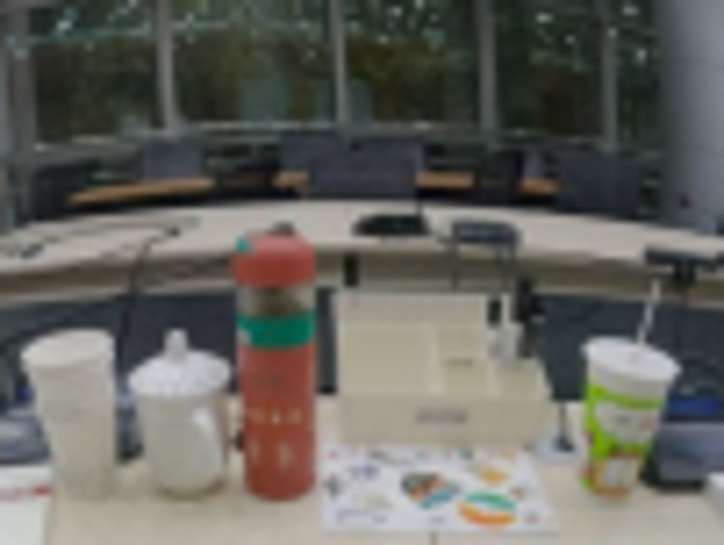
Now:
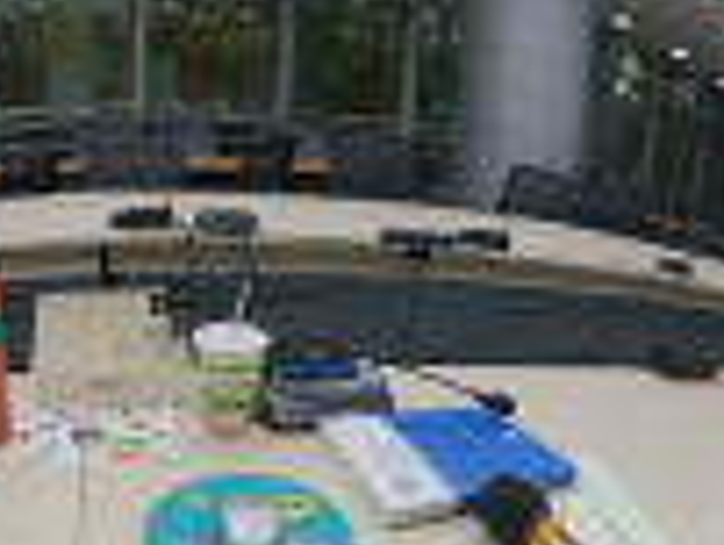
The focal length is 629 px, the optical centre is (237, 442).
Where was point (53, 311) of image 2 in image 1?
[357, 313]
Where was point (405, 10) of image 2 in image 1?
[595, 25]
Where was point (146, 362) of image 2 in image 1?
[492, 386]
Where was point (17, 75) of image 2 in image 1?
[207, 96]
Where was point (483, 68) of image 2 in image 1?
[688, 83]
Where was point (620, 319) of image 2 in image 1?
out of view
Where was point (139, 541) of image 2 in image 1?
out of view
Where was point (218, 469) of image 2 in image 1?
out of view
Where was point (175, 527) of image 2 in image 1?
out of view
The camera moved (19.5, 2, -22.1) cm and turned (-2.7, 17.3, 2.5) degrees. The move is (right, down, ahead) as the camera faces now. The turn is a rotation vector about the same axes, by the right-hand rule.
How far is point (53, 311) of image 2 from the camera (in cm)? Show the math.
Same point in image 1: (357, 313)
Lens distortion: too large to triangulate
Depth by eye: about 91.1 cm
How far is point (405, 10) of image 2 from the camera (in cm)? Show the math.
Same point in image 1: (595, 25)
Lens distortion: too large to triangulate
Depth by eye: about 471.7 cm
